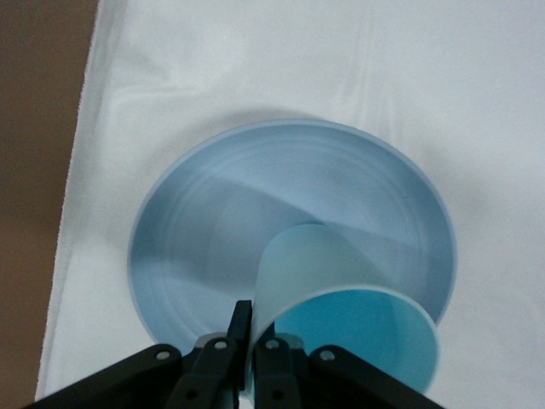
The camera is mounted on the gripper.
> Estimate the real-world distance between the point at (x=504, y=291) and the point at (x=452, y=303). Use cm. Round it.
About 4cm apart.
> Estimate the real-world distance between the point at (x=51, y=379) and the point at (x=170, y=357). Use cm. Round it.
About 22cm apart.
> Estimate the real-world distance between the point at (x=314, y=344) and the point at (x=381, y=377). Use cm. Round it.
About 8cm apart.
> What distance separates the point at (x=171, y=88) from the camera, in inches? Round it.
That's 7in.
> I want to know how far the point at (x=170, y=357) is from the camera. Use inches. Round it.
About 4in from the camera.
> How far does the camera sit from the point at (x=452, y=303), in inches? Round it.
Depth: 9in.
